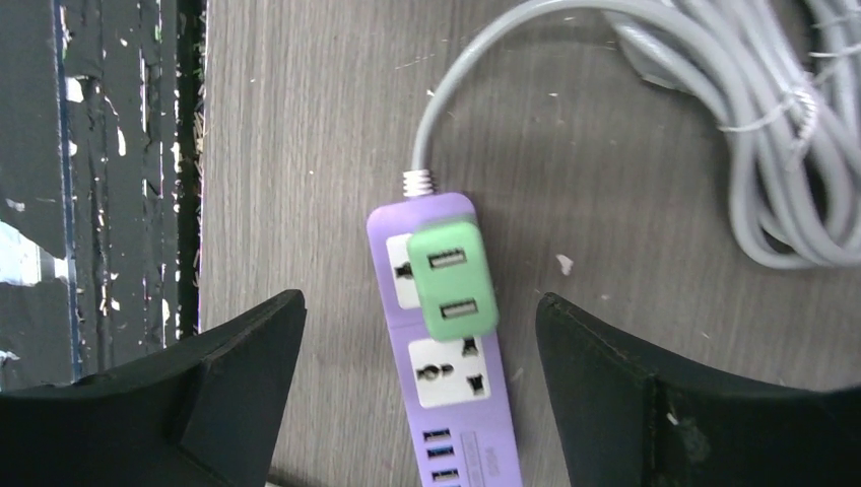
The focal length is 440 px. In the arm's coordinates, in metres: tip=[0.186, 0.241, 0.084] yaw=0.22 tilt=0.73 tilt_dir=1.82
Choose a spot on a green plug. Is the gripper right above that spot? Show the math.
Green plug: at (453, 281)
Spot straight below the gripper: (416, 301)
Gap right in the image ≈ 0.012 m
Gap up in the image ≈ 0.008 m
Image right, in the arm's axes = (cos(yaw), sin(yaw)) = (cos(0.22), sin(0.22)) = (0.976, 0.218)
Image up, in the arm's axes = (-sin(yaw), cos(yaw)) = (-0.218, 0.976)
Move = gap right × image right + gap up × image up = 0.012 × (0.976, 0.218) + 0.008 × (-0.218, 0.976) = (0.010, 0.010) m
Goal = tip + move = (0.186, 0.241) + (0.010, 0.010) = (0.196, 0.251) m
Length of the move = √(0.010² + 0.010²) = 0.014 m
Lined up (within 0.02 m)? 0.014 < 0.02, so yes
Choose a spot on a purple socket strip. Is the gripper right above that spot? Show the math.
Purple socket strip: at (462, 406)
Spot straight below the gripper: (416, 301)
Gap right in the image ≈ 0.019 m
Gap up in the image ≈ -0.064 m
Image right, in the arm's axes = (cos(yaw), sin(yaw)) = (cos(0.22), sin(0.22)) = (0.976, 0.218)
Image up, in the arm's axes = (-sin(yaw), cos(yaw)) = (-0.218, 0.976)
Move = gap right × image right + gap up × image up = 0.019 × (0.976, 0.218) + (-0.064) × (-0.218, 0.976) = (0.032, -0.058) m
Goal = tip + move = (0.186, 0.241) + (0.032, -0.058) = (0.218, 0.183) m
Length of the move = √(0.032² + (-0.058)²) = 0.066 m
Lined up (within 0.02 m)? 0.066 ≥ 0.02, so no
